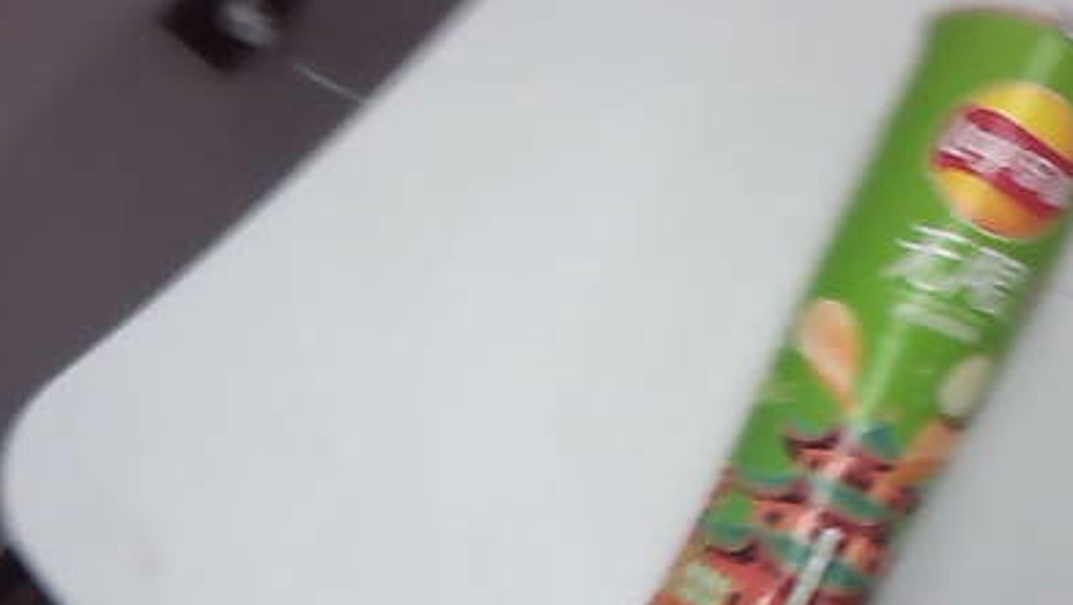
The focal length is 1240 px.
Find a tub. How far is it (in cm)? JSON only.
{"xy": [896, 351], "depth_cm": 35.0}
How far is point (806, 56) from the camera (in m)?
0.436
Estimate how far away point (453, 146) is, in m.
0.470
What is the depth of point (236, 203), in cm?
103.8
